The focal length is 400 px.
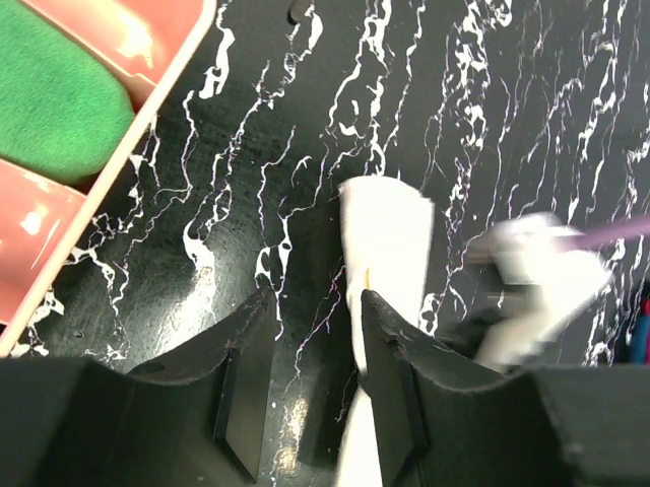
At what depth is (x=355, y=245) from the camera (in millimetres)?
293

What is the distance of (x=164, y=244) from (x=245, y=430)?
19.4cm

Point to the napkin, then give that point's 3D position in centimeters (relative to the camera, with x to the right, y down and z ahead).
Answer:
(386, 233), at (4.4, -1.0, 29.4)

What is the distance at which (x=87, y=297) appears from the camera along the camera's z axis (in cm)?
23.8

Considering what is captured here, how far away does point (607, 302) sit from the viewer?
522 millimetres

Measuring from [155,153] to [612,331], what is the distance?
59.6cm

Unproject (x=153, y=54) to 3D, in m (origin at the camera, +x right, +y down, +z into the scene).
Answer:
(-0.106, -0.118, 0.240)

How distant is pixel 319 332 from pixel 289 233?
0.083 m

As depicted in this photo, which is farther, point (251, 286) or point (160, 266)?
point (251, 286)

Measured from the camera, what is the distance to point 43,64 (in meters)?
0.156

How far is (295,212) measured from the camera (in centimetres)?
30.0

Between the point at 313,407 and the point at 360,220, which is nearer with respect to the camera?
the point at 360,220

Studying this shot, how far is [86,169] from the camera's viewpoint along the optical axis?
0.181 m

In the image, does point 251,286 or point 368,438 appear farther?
point 368,438

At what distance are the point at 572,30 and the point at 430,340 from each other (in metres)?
0.523

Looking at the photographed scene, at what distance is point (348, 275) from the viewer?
300 millimetres

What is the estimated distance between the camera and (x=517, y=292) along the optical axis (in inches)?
6.58

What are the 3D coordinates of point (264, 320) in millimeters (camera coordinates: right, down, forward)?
(-18, 21, 113)
